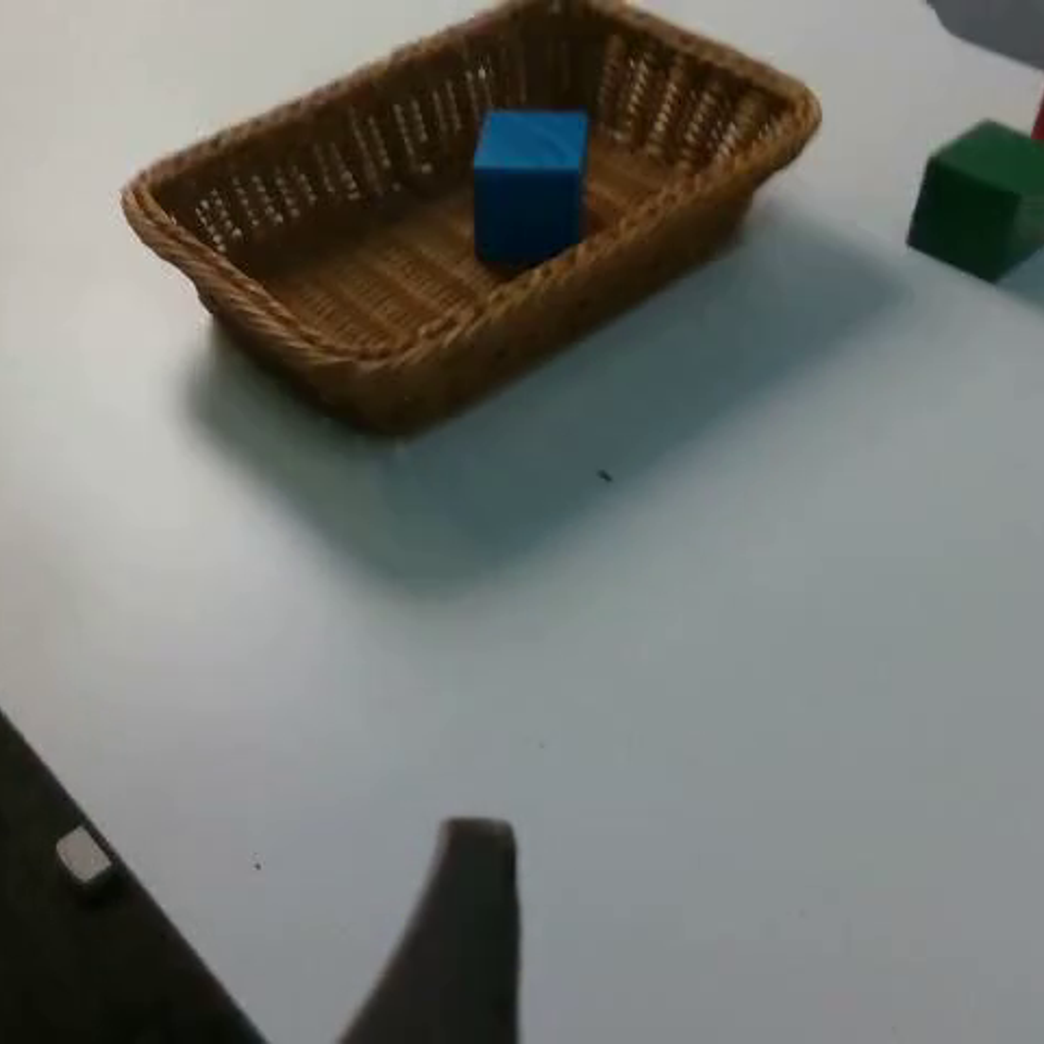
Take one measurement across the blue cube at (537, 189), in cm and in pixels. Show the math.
Real size ≈ 5.0 cm
Endpoints: (475, 187), (584, 192)
Size in pixels = sqrt((584 - 475)^2 + (192 - 187)^2) = 109 px
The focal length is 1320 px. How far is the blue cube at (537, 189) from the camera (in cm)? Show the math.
Depth = focal length * real size / size in pixels = 1320 * 5.0 / 109 = 60.6 cm
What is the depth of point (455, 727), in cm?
47.4
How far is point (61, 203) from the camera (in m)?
0.71
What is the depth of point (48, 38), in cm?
84.0
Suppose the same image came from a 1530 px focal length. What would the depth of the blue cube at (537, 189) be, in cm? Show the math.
Depth = focal length * real size / size in pixels = 1530 * 5.0 / 109 = 70.2 cm
